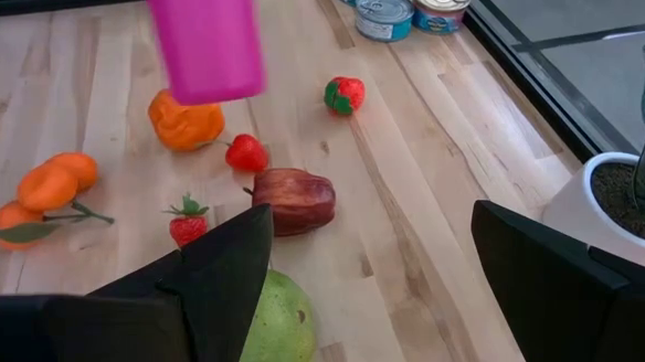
Horizontally, the dark red apple at pixel (x=295, y=199) is offset from the gripper to the left.
From the viewpoint of this photo, the orange pepper-like fruit at pixel (x=184, y=120) is 35.9 cm away.
Only counting the approach direction, the dark red apple at pixel (x=295, y=199) is forward of the fingertip plane by 18.0 cm.
To reach the orange pepper-like fruit at pixel (x=184, y=120), the hand has to go left.
